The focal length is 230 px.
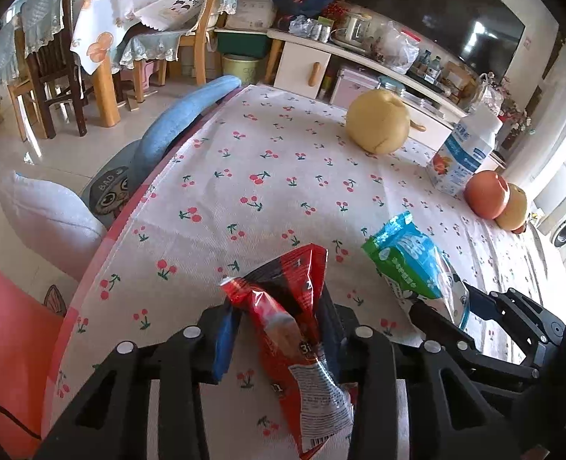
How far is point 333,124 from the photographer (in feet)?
0.922

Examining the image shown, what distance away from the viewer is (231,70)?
1.073 m

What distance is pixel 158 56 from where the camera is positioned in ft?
2.611

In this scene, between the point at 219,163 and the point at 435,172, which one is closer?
the point at 219,163

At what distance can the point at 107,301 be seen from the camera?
106 mm

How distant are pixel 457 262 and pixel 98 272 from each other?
1.022 ft

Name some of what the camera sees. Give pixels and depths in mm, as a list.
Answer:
- red snack wrapper (278, 312): 96 mm

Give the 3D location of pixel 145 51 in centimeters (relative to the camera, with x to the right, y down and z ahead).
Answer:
(-69.5, -90.9, 75.4)

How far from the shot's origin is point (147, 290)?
11.8 cm

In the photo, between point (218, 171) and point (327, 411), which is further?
point (218, 171)

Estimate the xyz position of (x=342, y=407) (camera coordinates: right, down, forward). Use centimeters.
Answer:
(2.7, 8.0, 7.9)

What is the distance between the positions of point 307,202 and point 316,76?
1138 mm

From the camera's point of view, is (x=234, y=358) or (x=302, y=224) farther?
(x=302, y=224)

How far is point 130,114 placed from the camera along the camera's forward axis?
94.7 centimetres

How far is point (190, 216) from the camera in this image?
15.4 cm

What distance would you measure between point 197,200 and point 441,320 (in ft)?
0.604

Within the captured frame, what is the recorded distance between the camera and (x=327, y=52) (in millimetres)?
895

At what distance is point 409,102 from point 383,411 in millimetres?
1407
